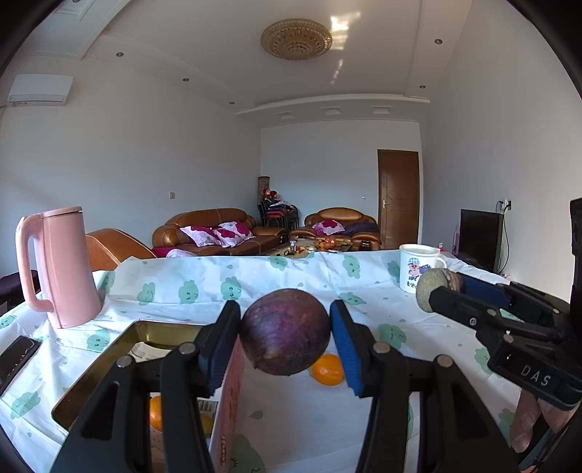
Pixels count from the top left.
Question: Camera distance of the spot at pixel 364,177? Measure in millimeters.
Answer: The depth is 4155 millimeters.

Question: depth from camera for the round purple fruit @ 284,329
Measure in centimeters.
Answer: About 9.6 centimeters from the camera.

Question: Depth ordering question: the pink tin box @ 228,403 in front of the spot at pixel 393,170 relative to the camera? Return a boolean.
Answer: true

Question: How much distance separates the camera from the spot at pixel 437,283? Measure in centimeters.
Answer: I'd say 12.9 centimeters.

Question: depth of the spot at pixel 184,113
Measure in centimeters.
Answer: Estimated at 266.0 centimeters.

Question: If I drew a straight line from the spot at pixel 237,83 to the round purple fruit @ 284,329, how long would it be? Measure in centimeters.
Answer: It's about 378.9 centimeters.

